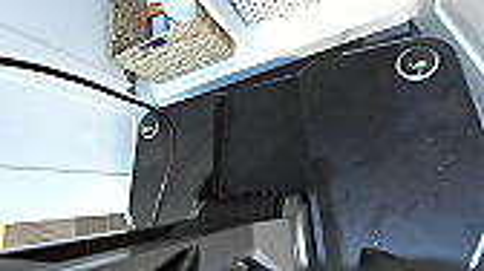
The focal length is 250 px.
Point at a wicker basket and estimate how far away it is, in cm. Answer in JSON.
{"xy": [197, 47], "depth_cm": 70.2}
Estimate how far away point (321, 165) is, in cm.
41.1
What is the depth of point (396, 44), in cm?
40.8
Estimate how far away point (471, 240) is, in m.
0.307
